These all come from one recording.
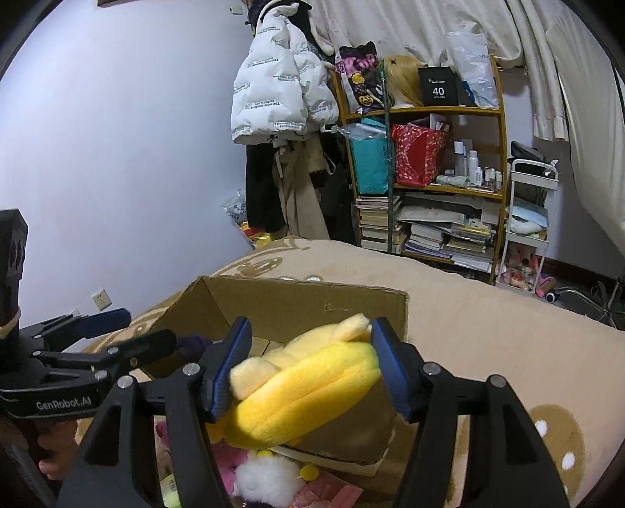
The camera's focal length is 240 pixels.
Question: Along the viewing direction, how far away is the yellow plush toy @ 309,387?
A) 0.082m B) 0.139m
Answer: A

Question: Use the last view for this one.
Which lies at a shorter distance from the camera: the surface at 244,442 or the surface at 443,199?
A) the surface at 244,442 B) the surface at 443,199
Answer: A

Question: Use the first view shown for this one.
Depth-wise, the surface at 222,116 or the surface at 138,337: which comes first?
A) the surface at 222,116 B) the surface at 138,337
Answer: B

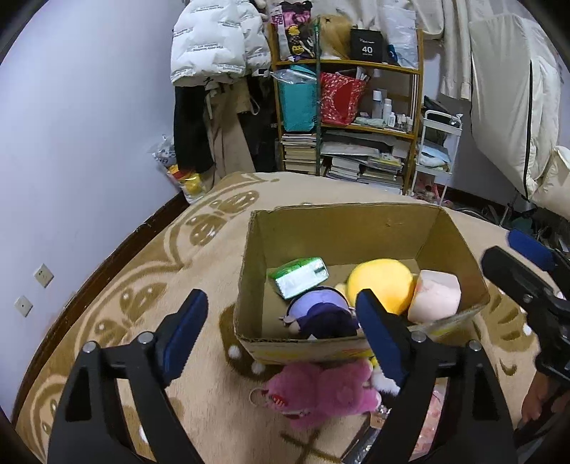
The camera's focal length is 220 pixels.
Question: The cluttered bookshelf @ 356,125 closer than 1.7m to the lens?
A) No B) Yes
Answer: B

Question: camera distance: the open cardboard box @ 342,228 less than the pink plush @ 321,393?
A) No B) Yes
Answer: A

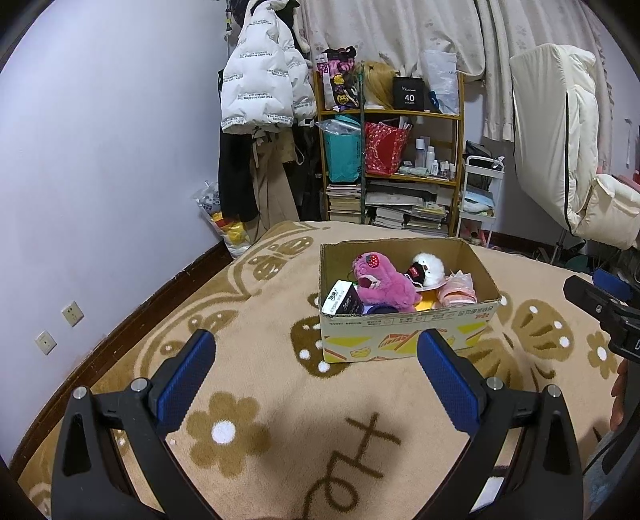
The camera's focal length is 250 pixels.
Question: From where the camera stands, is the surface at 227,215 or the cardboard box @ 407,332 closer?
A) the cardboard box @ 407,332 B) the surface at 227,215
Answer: A

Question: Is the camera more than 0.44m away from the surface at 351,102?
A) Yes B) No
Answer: A

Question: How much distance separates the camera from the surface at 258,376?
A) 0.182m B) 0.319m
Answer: B

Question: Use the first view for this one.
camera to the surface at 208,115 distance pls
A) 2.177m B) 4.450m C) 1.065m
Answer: C

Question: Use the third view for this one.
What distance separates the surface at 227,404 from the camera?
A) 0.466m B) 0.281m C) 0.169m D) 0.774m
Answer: B

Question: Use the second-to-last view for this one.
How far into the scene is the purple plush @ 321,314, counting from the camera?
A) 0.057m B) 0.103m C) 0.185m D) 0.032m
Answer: C

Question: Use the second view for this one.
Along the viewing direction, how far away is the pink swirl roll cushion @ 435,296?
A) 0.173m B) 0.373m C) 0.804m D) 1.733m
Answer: A

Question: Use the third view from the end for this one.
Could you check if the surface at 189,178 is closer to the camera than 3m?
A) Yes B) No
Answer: A

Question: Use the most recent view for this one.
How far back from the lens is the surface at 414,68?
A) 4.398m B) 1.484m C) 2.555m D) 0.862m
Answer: D

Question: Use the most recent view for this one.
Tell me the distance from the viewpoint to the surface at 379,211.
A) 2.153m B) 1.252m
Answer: B

